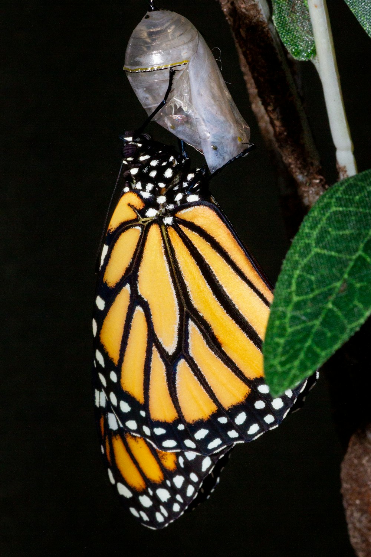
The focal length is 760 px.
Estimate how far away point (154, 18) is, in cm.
11.8
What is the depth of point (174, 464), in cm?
14.9
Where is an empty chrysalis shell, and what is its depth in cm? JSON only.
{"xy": [189, 88], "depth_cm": 12.1}
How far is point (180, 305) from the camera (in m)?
0.14
